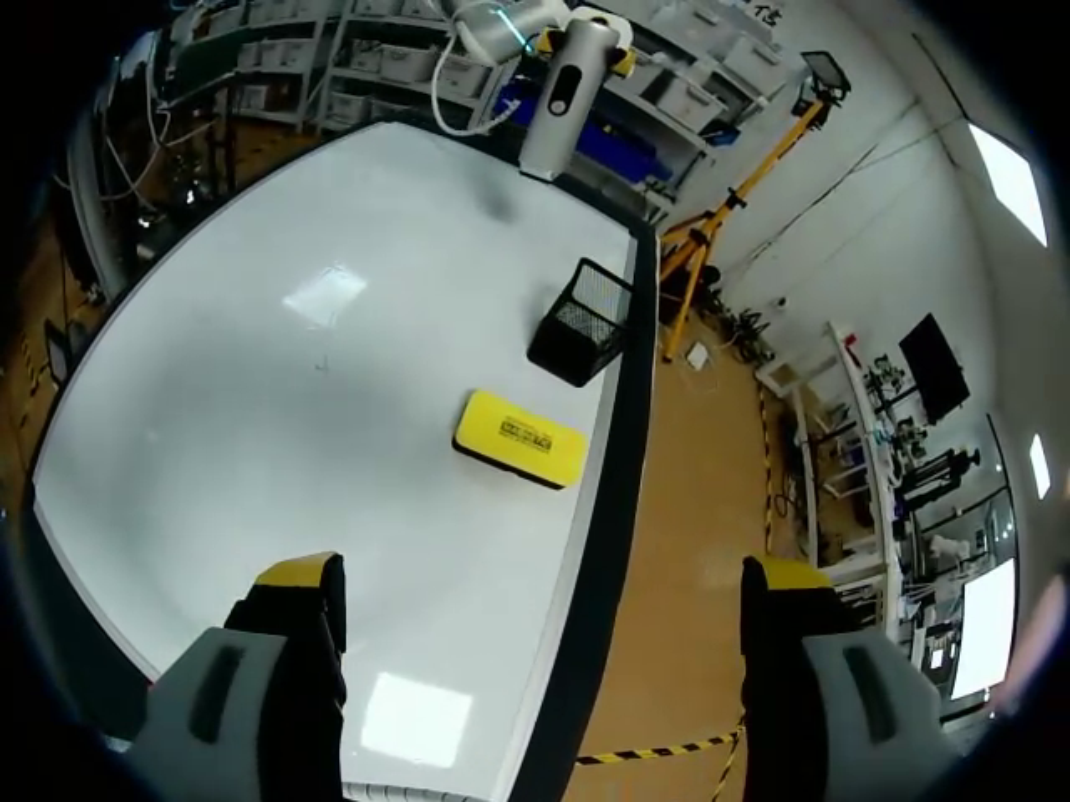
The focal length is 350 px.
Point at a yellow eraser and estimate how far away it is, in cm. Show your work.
Pixel: (499, 433)
Edge pixels: (461, 416), (582, 466)
Apparent size = √((582 − 461)² + (466 − 416)²) = 131 px
True size ≈ 11.1 cm
Distance from the camera = focal length × true size ÷ apparent size = 350 × 11.1 ÷ 131 = 29.7 cm
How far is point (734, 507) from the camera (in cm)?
156.4
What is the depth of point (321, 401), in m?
0.252
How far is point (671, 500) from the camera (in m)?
1.408
